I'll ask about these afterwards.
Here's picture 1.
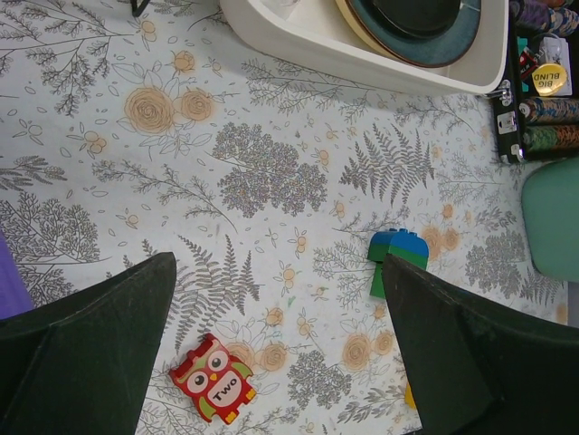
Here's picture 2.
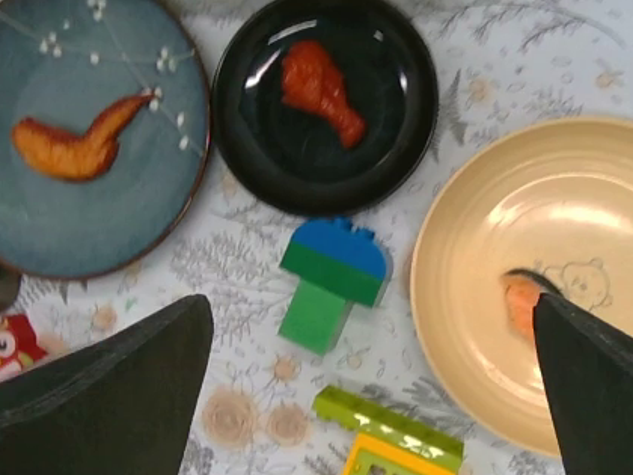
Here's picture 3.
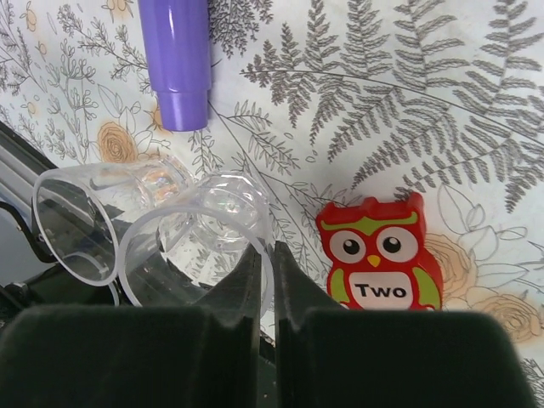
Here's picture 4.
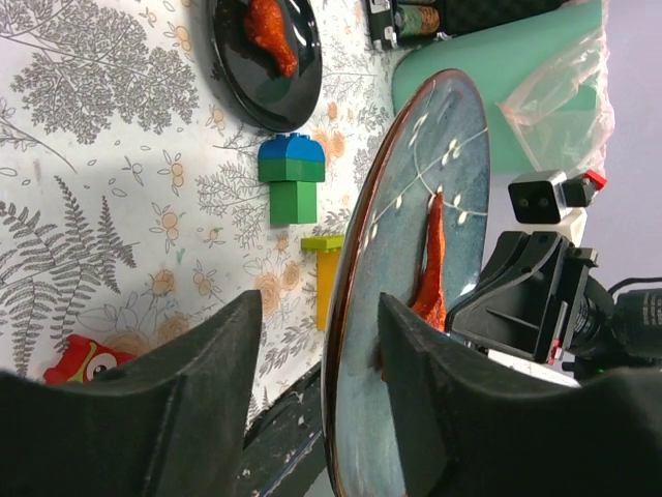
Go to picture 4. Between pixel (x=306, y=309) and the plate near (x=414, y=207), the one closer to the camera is the plate near (x=414, y=207).
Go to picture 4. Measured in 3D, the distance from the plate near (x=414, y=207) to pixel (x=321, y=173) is two hundred two millimetres.
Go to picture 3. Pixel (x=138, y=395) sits twenty-nine millimetres from the camera.
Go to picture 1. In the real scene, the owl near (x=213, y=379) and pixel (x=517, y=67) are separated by five hundred sixty-four millimetres, point to point.
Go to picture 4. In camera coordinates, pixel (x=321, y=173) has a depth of three hundred ninety millimetres.
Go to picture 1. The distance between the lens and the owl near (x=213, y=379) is three hundred one millimetres.
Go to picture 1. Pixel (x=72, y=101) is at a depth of two hundred seventy-two millimetres.
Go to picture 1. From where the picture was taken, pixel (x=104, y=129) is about two hundred eighty-two millimetres away.
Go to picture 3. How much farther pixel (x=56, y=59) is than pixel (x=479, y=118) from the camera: one hundred one millimetres.
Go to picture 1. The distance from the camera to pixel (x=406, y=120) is four hundred forty-four millimetres.
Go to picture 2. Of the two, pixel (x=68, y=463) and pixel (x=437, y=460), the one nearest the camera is pixel (x=68, y=463).
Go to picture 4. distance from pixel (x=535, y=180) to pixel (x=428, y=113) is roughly two hundred twelve millimetres
